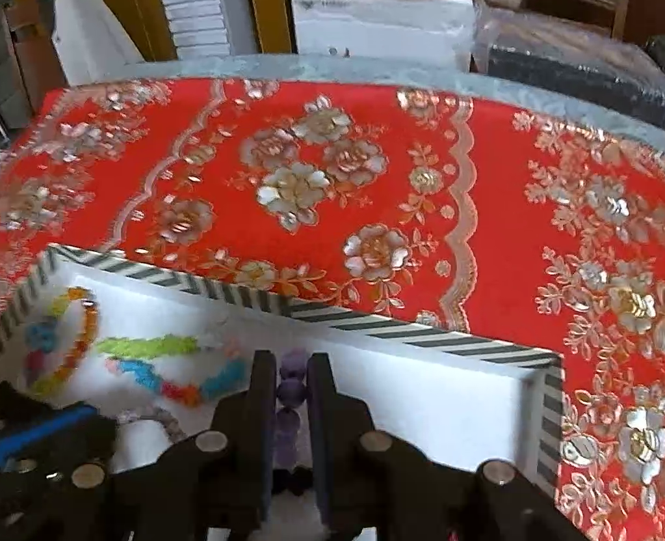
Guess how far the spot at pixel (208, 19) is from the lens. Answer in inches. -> About 34.6 in.
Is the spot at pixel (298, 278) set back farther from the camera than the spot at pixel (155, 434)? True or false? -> True.
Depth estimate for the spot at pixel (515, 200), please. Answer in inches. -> About 11.6 in.
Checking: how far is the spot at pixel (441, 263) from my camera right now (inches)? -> About 10.2 in.
